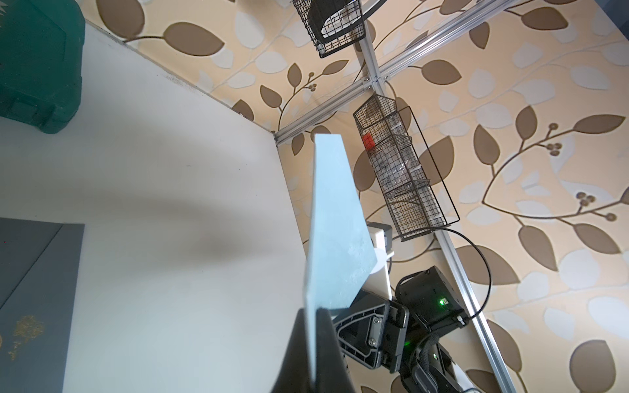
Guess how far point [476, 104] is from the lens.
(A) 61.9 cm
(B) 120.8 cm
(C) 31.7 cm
A
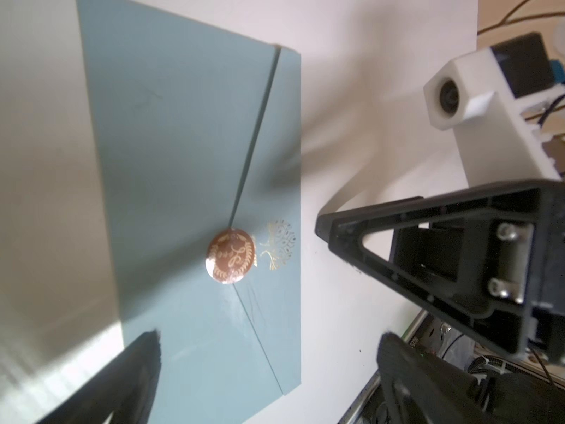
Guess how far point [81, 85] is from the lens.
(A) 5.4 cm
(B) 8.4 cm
B
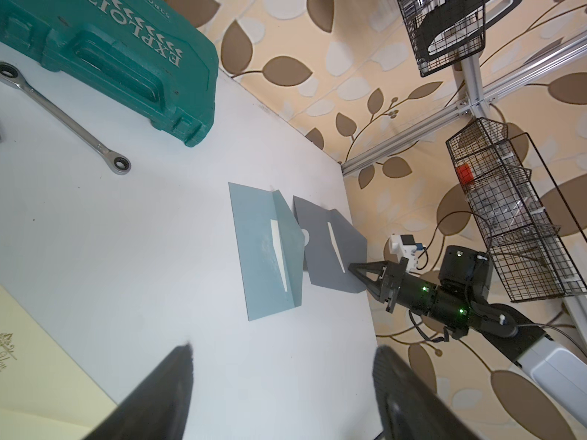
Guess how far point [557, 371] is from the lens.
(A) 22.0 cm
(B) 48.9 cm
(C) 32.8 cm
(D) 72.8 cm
C
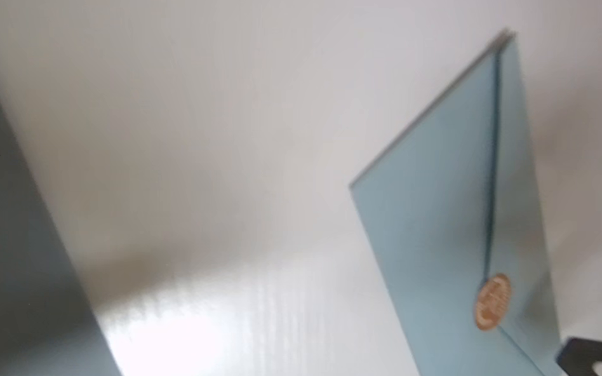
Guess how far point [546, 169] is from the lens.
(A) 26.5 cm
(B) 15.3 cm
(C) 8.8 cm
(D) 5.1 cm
A
